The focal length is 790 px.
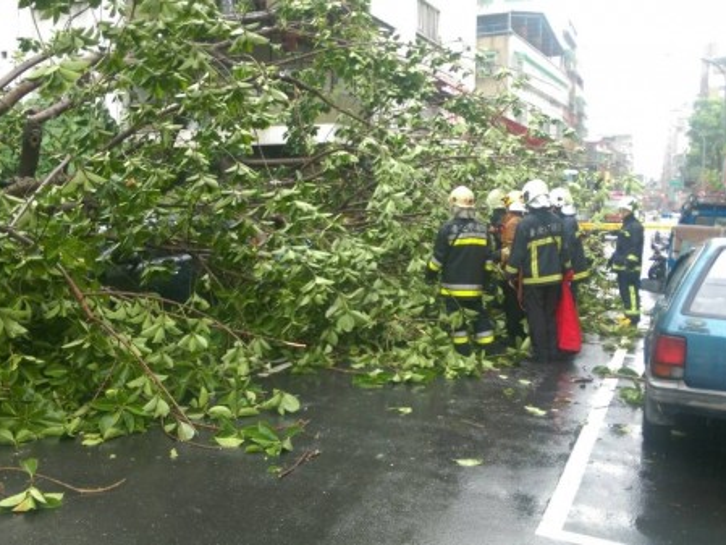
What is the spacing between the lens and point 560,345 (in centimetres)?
798

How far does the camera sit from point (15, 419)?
510 cm

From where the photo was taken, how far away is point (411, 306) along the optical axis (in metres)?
7.80

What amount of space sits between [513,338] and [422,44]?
13.9 feet

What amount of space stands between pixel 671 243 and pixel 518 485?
1077cm

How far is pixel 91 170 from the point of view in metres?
5.90

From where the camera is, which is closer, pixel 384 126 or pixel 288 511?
pixel 288 511

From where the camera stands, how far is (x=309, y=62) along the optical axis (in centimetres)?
1085

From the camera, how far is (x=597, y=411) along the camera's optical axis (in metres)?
6.18

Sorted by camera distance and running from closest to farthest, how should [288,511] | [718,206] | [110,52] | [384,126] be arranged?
1. [288,511]
2. [110,52]
3. [384,126]
4. [718,206]

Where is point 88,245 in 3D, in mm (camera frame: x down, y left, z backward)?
(-204, 2041, -5878)

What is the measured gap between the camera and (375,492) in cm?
438

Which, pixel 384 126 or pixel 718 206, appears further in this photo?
pixel 718 206

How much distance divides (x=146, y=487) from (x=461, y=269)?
387 cm

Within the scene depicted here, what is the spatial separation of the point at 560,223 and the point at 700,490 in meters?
3.57

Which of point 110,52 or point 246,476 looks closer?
point 246,476

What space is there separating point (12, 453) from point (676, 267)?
5.13 m

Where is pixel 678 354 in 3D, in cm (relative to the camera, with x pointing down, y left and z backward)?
(48, -184, -462)

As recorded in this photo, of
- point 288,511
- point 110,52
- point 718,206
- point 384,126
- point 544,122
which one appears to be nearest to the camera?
point 288,511

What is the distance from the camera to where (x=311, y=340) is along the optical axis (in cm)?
757

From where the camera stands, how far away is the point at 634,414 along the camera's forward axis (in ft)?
20.0

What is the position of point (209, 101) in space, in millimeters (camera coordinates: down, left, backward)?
(-1333, 1194, -6152)

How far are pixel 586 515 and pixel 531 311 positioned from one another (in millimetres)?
3709
